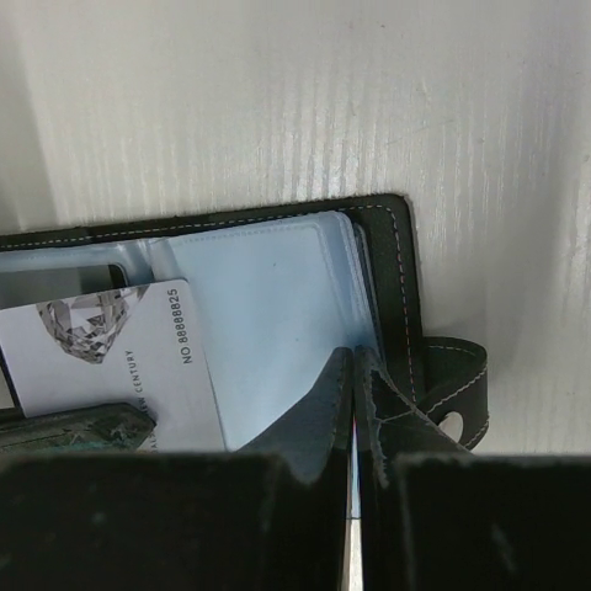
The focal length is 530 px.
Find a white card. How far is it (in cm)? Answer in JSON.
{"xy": [102, 347], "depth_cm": 16.1}
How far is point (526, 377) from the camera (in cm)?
14.7
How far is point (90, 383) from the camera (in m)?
0.163
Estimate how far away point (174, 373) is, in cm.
16.8
